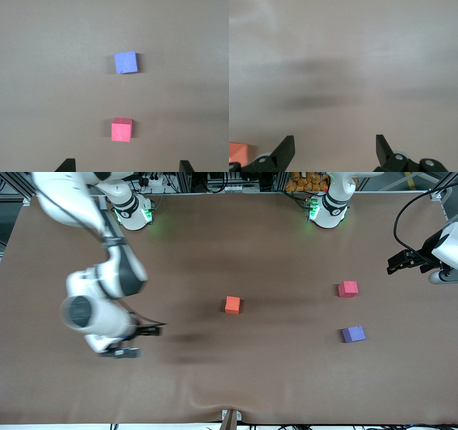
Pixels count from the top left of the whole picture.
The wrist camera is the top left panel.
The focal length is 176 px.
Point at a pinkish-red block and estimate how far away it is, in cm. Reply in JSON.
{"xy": [121, 129], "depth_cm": 55.7}
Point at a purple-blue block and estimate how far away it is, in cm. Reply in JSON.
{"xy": [127, 62], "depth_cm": 51.3}
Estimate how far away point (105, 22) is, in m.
0.545
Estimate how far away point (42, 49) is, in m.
0.568
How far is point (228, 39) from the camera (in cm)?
54.4
